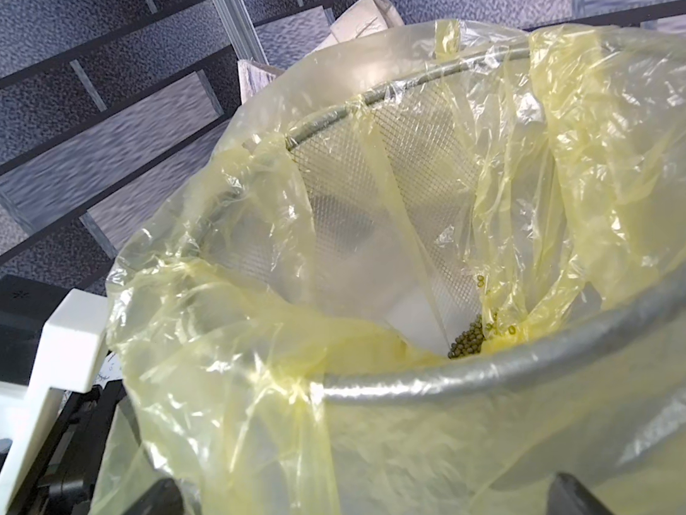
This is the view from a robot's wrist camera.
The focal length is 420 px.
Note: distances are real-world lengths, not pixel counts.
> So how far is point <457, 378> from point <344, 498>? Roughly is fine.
46 millimetres.
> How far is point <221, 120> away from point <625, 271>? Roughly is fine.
760 millimetres.
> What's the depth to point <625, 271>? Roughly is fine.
207 millimetres.
